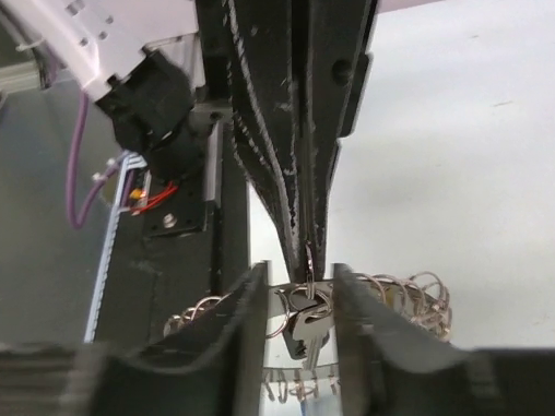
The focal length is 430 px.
Compare the spot at (246, 387) with the spot at (263, 257): which one is closer to the camera?
Answer: The spot at (246, 387) is nearer the lens.
Compare the spot at (142, 275) with the spot at (457, 302): which one is closer to the camera?
Answer: The spot at (457, 302) is nearer the lens.
Compare the spot at (236, 20) with the spot at (356, 142): which one is closer to the camera?
Answer: The spot at (236, 20) is nearer the lens.
I'd like the distance from the camera to the spot at (165, 324). No need to be exact.
Answer: Roughly 0.42 metres from the viewpoint.
how far the spot at (457, 302) from the spot at (246, 387)
No need to be exact.
Answer: Best guess: 0.33 metres.
How far would I have to move to get from the spot at (263, 257) to the spot at (356, 142) in a straight line? No need to be exact.
Answer: approx 0.18 metres
